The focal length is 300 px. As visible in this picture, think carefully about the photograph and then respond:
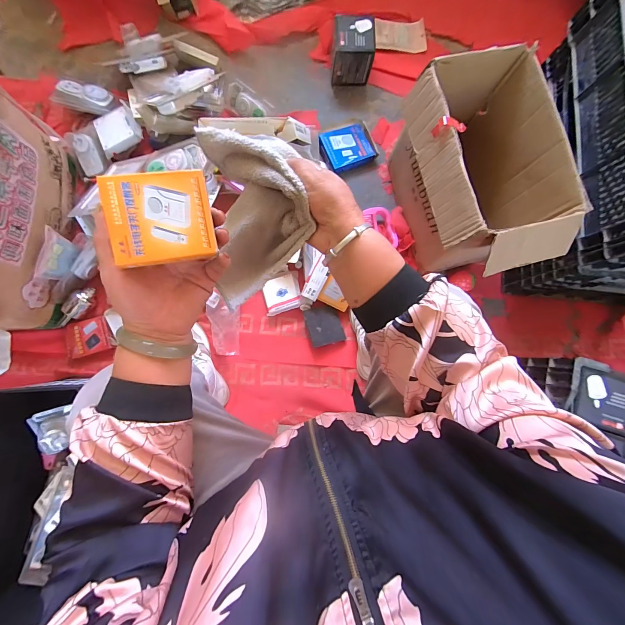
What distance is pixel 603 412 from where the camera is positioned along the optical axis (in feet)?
2.063

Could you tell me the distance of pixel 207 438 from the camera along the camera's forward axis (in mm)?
372

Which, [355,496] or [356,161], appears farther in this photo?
[356,161]

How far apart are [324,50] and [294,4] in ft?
0.570

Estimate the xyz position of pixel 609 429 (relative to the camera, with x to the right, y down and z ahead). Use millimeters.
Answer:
(593, 234, 630)

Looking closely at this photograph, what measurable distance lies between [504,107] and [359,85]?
0.451m

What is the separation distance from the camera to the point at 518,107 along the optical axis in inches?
26.25

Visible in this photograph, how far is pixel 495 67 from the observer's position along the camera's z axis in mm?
651

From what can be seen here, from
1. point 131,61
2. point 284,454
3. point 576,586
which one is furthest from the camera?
point 131,61

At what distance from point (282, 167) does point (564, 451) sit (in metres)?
0.324

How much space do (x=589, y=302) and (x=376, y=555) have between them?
3.544 feet

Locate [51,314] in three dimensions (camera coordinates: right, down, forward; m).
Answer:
(-0.636, 0.006, 0.722)

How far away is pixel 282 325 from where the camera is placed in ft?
2.694

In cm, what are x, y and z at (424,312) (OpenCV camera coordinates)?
(10.6, 0.0, 29.4)

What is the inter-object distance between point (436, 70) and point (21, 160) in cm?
85.6

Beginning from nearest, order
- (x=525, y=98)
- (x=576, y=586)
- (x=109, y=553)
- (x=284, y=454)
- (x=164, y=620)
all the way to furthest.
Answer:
(x=576, y=586), (x=164, y=620), (x=109, y=553), (x=284, y=454), (x=525, y=98)

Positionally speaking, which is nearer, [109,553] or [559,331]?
[109,553]

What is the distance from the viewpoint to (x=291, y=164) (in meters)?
0.313

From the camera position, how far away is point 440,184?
0.630 metres

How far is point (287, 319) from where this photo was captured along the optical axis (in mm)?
822

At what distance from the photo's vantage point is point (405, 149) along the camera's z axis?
77.1 centimetres

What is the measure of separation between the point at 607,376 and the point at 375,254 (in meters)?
0.646

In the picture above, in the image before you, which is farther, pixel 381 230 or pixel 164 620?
pixel 381 230
